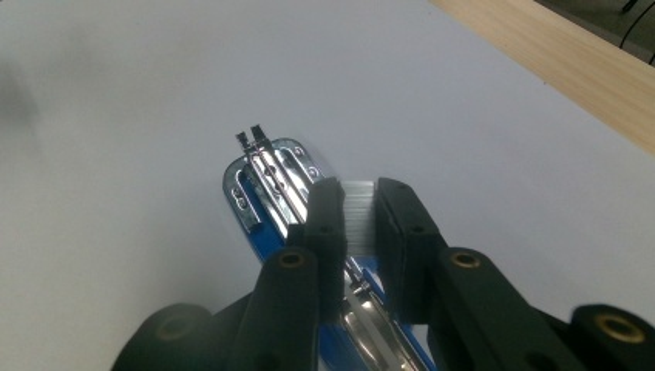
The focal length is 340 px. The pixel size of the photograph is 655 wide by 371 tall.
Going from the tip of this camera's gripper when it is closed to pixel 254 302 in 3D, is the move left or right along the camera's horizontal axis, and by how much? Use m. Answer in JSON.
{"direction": "left", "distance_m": 0.022}

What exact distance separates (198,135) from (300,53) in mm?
106

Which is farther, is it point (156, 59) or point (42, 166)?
point (156, 59)

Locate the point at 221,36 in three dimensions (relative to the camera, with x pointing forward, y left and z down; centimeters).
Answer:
(29.2, 9.2, -13.0)

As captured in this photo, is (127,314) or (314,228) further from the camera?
(127,314)

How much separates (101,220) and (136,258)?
0.040 meters

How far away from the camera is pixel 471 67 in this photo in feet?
0.817

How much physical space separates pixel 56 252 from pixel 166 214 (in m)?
0.068

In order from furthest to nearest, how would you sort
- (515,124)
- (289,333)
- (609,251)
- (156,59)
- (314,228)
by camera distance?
(156,59) → (515,124) → (609,251) → (314,228) → (289,333)

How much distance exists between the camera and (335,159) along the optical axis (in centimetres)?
21.9

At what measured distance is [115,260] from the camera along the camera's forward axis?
0.197 metres

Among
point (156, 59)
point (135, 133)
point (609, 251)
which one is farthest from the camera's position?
point (156, 59)

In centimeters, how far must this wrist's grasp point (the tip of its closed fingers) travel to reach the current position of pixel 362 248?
2.1

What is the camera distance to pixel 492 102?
23.2 centimetres

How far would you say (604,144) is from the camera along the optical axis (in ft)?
0.683

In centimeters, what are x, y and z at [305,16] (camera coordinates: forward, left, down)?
(29.6, 1.9, -14.9)

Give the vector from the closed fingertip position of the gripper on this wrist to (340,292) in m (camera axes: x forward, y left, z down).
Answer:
(-0.035, 0.006, 0.018)

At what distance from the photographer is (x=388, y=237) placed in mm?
84

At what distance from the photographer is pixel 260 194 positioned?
0.187 meters

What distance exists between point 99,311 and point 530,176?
25.9 cm

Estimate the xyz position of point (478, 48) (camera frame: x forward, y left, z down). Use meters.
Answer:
(0.258, -0.117, -0.105)

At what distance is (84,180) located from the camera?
0.228 m

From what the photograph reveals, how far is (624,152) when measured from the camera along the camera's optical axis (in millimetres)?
205

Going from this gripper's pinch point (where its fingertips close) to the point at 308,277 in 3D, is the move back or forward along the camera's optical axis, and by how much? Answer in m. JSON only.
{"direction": "back", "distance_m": 0.047}

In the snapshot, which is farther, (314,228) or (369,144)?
(369,144)

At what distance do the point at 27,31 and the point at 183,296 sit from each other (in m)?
0.321

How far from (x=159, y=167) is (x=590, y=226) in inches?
10.43
